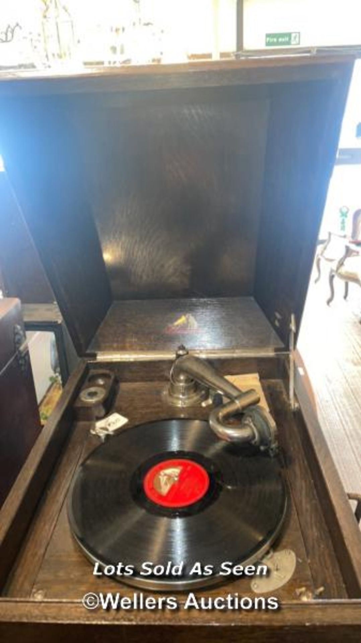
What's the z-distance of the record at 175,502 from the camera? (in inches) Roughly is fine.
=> Roughly 25 in.
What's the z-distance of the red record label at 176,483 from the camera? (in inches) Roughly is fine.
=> Roughly 26 in.
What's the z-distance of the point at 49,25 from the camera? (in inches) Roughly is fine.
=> Roughly 31 in.
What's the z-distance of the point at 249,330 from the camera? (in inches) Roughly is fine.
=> Roughly 36 in.
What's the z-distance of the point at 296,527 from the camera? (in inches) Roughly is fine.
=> Roughly 25 in.
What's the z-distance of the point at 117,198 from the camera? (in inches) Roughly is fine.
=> Roughly 35 in.
